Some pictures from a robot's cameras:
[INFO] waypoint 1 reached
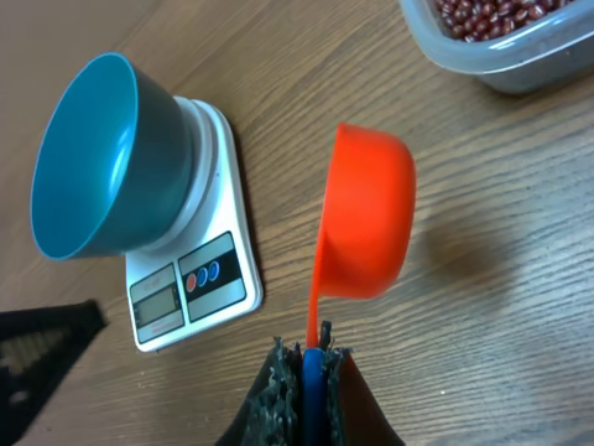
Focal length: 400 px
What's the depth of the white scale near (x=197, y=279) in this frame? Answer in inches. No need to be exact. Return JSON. {"value_in": 13}
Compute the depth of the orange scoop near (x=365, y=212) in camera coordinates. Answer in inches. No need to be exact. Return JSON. {"value_in": 5}
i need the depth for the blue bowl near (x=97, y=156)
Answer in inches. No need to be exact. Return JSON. {"value_in": 16}
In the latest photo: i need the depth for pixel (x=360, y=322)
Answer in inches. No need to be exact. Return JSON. {"value_in": 10}
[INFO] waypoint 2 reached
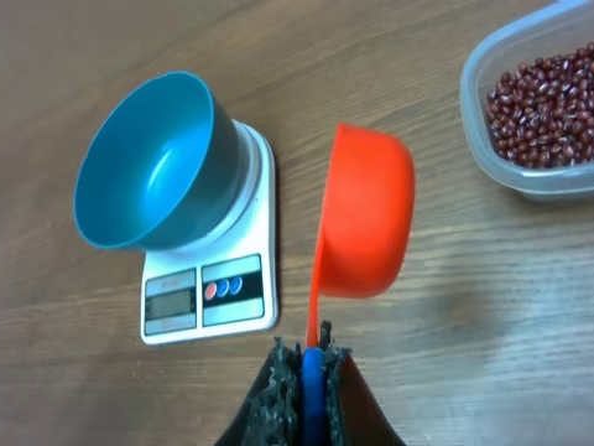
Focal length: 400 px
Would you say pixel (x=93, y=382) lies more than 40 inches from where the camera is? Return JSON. {"value": false}
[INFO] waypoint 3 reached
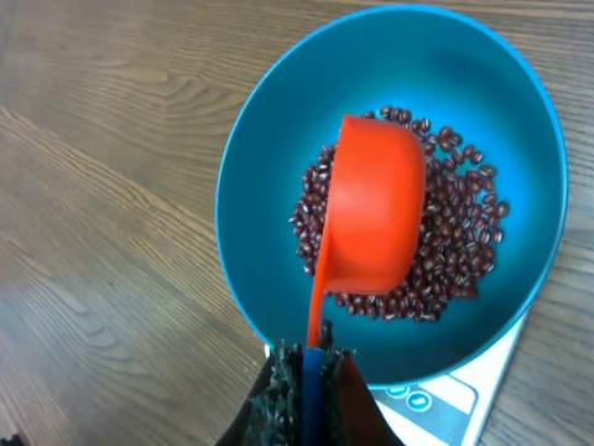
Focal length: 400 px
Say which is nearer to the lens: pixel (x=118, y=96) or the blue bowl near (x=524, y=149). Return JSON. {"value": "blue bowl near (x=524, y=149)"}
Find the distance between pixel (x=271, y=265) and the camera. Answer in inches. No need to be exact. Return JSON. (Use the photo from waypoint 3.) {"value_in": 9}
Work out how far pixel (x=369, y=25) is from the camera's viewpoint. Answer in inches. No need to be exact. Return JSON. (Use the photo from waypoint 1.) {"value_in": 12}
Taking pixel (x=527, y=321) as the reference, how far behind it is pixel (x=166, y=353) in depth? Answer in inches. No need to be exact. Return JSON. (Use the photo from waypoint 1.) {"value_in": 7}
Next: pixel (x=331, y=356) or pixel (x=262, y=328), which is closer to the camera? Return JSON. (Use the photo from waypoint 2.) {"value": "pixel (x=331, y=356)"}
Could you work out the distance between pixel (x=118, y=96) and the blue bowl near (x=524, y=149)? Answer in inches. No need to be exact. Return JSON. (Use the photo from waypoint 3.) {"value_in": 18}
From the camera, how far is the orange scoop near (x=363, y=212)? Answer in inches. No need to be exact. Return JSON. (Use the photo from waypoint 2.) {"value_in": 5}
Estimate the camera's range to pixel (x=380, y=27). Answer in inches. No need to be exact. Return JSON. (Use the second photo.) {"value_in": 16}
